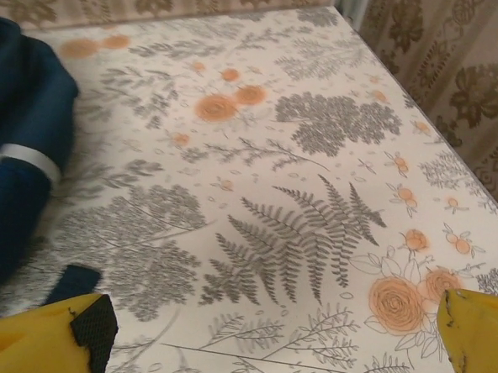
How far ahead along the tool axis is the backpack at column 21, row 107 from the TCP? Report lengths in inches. 6.4
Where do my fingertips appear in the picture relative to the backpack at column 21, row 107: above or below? below
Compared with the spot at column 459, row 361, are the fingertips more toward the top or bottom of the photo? top
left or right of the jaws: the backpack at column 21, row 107 left
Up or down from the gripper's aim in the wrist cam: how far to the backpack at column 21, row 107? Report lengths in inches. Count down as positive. -0.9
